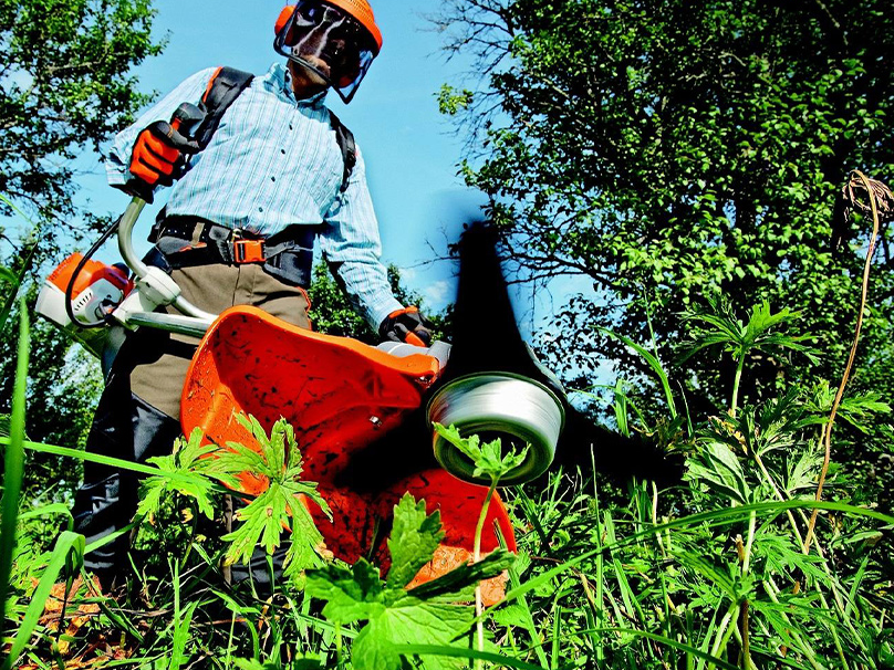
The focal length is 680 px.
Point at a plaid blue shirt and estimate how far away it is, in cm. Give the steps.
Position in the image: (276, 179)
Endpoints: (163, 98), (401, 304)
Size in the image = √((401 - 163)² + (304 - 98)²) = 315 px
Real size ≈ 79.0 cm
Depth = focal length · real size / size in the image = 680 · 79.0 / 315 = 170.5 cm
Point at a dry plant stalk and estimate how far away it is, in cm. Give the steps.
Position in the image: (840, 231)
Endpoints: (807, 550), (871, 179)
Size in the image = √((871 - 807)² + (550 - 179)²) = 376 px
Real size ≈ 53.0 cm
Depth = focal length · real size / size in the image = 680 · 53.0 / 376 = 95.9 cm
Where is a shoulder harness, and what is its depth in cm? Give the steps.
Position in the image: (232, 91)
Endpoints: (205, 91), (356, 155)
Size in the image = √((356 - 205)² + (155 - 91)²) = 164 px
Real size ≈ 40.9 cm
Depth = focal length · real size / size in the image = 680 · 40.9 / 164 = 169.6 cm
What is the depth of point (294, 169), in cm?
169.3
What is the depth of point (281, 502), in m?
0.731
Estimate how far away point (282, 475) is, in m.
0.742
